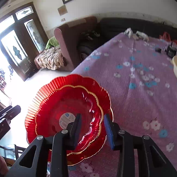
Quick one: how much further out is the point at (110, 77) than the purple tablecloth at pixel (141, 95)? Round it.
Something like 2 inches.

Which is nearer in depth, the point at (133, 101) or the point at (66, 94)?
The point at (133, 101) sits closer.

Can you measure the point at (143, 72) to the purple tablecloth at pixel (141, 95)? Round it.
About 4 inches apart.

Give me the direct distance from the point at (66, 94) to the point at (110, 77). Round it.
Best guess: 5 inches.

